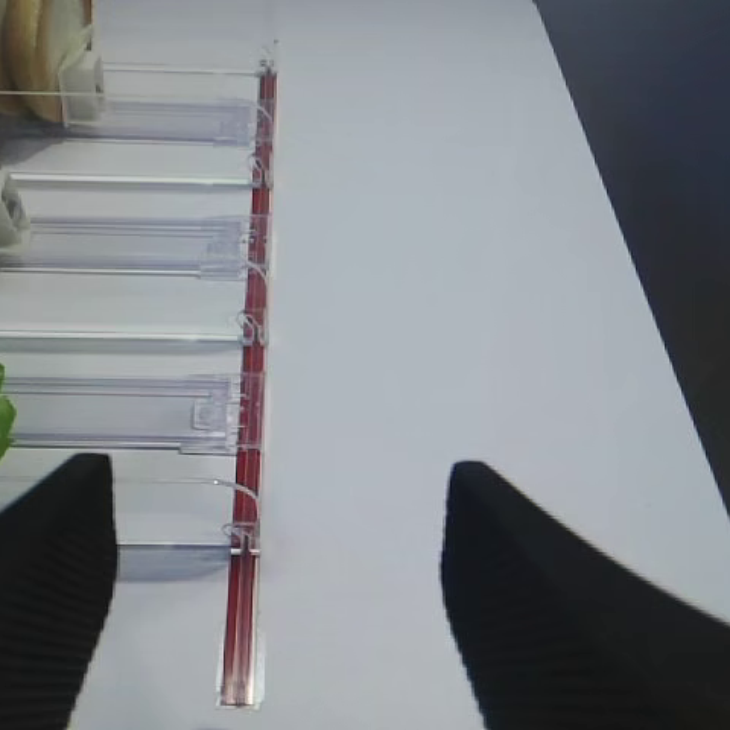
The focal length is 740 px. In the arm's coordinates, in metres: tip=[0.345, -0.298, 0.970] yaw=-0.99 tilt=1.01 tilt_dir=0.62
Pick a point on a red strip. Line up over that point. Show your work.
Red strip: pixel (244, 569)
Going straight down, the gripper lands at: (315, 706)
Offset right in the picture ≈ -0.028 m
Offset up in the picture ≈ 0.049 m
Picture right, in the arm's axes = (cos(yaw), sin(yaw)) = (cos(-0.99), sin(-0.99)) = (0.549, -0.836)
Picture up, in the arm's axes = (-sin(yaw), cos(yaw)) = (0.836, 0.549)
Move = offset right · picture right + offset up · picture up = -0.028 · (0.549, -0.836) + 0.049 · (0.836, 0.549) = (0.026, 0.050) m
Goal = tip + move = (0.345, -0.298) + (0.026, 0.050) = (0.371, -0.248) m
Length of the move = √(0.026² + 0.050²) = 0.056 m
Lined up before moving (within 0.02 m)? 0.056 ≥ 0.02, so no
